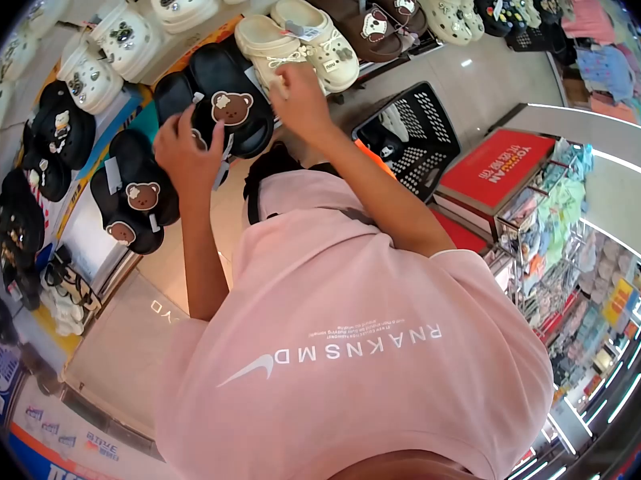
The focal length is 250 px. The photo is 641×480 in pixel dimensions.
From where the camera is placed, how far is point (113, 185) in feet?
1.200

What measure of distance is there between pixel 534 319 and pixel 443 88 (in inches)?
72.04

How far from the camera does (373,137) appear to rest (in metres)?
1.132

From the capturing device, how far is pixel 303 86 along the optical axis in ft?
1.052

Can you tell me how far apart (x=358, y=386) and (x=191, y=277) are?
324 millimetres

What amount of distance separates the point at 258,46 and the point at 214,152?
215mm

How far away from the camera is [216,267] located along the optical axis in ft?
1.286

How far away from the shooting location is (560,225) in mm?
920

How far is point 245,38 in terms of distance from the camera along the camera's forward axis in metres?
0.330

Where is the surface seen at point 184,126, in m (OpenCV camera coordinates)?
(-0.202, -0.169, 0.295)

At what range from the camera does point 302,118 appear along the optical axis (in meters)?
0.345

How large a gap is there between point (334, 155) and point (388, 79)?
1368 mm

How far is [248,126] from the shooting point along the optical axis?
424 mm

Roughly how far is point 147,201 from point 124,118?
0.250 metres

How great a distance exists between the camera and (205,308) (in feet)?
1.242

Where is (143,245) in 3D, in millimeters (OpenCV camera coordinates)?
(-397, 12, 449)

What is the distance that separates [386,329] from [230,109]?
15.45 inches

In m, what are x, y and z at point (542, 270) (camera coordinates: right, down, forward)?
(1.392, 0.193, 1.062)
